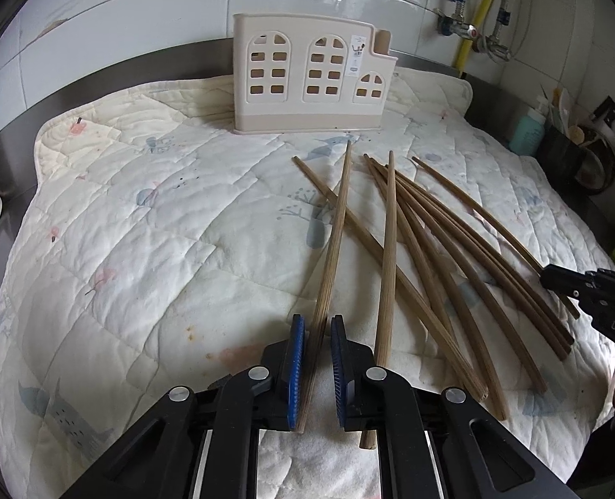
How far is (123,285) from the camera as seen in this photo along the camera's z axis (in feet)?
0.423

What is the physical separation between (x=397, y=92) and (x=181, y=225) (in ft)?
1.303

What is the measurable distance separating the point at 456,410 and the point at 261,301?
0.342 ft

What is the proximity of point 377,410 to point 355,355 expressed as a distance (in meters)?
0.025

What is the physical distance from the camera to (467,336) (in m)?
0.124

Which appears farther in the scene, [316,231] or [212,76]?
[212,76]

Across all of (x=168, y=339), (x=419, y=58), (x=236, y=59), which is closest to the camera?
(x=168, y=339)

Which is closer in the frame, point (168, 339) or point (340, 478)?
point (340, 478)

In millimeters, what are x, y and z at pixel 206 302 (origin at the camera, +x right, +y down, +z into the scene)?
(-54, 28, 129)

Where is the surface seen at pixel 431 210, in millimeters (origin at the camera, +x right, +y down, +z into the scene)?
(99, -32, 190)

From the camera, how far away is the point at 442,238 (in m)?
0.171

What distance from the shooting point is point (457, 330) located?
12.7cm

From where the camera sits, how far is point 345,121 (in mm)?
289

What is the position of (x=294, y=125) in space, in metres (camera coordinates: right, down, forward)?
(-0.016, -0.143, 0.276)

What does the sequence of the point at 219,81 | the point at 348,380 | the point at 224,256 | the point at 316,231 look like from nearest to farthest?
the point at 348,380, the point at 224,256, the point at 316,231, the point at 219,81

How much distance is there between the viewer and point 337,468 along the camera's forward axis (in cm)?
8.0

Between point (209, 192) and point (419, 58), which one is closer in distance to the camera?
point (209, 192)

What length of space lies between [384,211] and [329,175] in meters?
0.060

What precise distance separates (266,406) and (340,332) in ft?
0.153

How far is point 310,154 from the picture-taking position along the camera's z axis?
0.798ft

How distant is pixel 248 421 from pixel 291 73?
287mm

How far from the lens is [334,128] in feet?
0.958

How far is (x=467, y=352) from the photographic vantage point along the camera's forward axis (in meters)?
0.118
